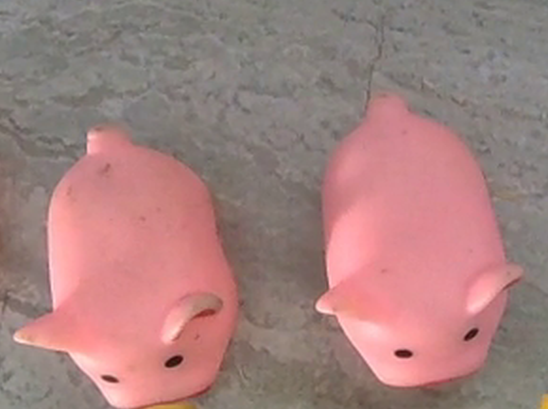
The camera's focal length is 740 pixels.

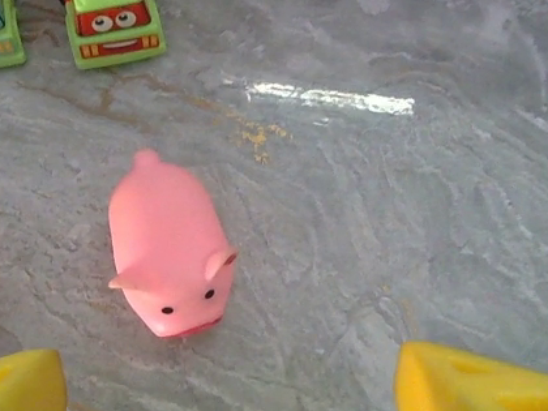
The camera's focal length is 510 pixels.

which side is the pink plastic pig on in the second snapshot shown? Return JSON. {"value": "left"}
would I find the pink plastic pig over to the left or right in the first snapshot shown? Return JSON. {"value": "right"}
